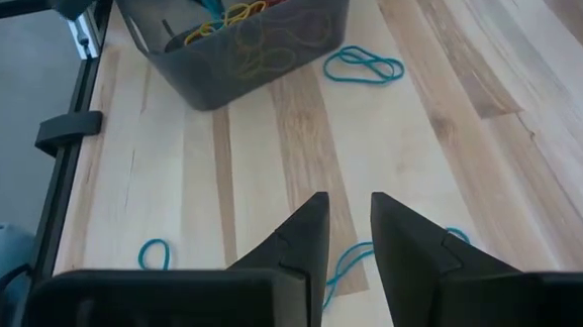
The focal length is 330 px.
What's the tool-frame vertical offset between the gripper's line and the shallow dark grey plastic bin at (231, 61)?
up 26 millimeters
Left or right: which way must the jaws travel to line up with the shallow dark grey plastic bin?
left
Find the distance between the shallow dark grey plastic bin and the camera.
283 millimeters
